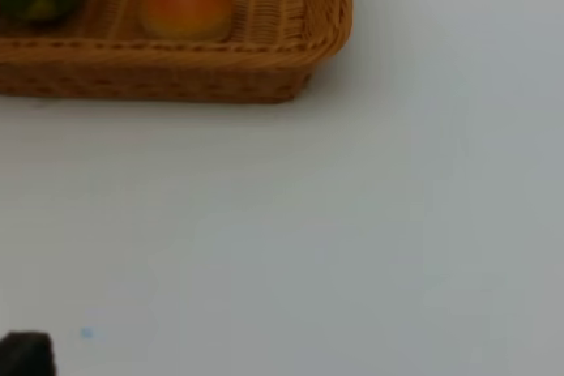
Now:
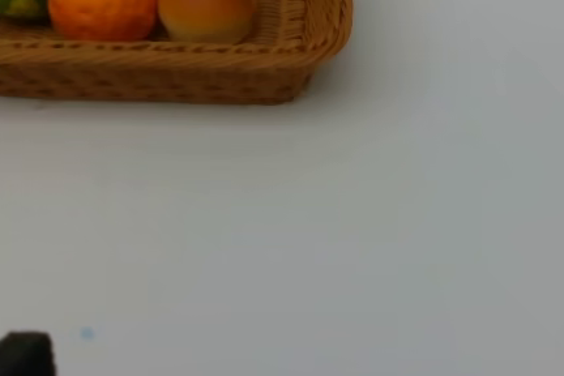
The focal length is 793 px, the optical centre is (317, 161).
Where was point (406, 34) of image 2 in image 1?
[407, 33]
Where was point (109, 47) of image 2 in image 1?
[108, 46]
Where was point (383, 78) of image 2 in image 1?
[383, 77]
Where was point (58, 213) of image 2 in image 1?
[57, 212]
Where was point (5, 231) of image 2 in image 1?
[4, 230]
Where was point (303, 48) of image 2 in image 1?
[303, 47]
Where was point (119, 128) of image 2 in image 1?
[118, 127]
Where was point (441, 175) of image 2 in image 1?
[442, 174]
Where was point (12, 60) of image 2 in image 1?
[11, 59]
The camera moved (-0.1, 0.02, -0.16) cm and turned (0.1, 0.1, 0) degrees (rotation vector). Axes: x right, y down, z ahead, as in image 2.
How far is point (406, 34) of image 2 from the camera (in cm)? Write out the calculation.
Match in image 1: (407, 33)
Lens distortion: small
Corrected for the turn = (407, 33) rotated by (-0.1, -0.1, 0) degrees = (406, 34)
Parallax in x = 406 - 406 = 0 px, too small to triangulate
Depth ≈ 62.9 cm
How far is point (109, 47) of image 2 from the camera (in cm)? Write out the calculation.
Match in image 1: (108, 46)
Lens distortion: small
Corrected for the turn = (108, 46) rotated by (-0.1, -0.1, 0) degrees = (107, 47)
Parallax in x = 107 - 109 = -2 px, too small to triangulate
Depth ≈ 50.8 cm
